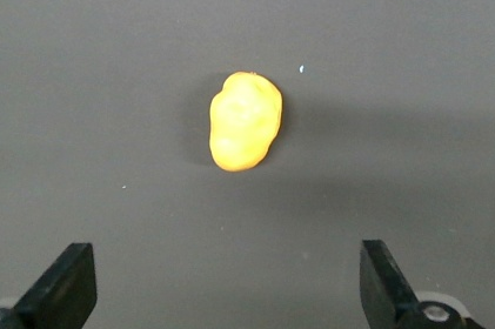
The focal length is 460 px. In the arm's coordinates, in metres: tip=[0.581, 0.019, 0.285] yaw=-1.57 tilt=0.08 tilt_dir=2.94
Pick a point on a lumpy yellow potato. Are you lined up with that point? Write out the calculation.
Lumpy yellow potato: at (247, 108)
Where the gripper would land: (250, 123)
Offset right in the picture ≈ -0.002 m
Offset up in the picture ≈ 0.013 m
Picture right, in the arm's axes = (cos(yaw), sin(yaw)) = (cos(-1.57), sin(-1.57)) = (0.001, -1.000)
Picture up, in the arm's axes = (-sin(yaw), cos(yaw)) = (1.000, 0.001)
Move = offset right · picture right + offset up · picture up = -0.002 · (0.001, -1.000) + 0.013 · (1.000, 0.001) = (0.013, 0.002) m
Target = tip + move = (0.581, 0.019) + (0.013, 0.002) = (0.594, 0.021) m
Distance to move = √(0.013² + 0.002²) = 0.013 m
Lined up (within 0.02 m)? 0.013 < 0.02, so yes
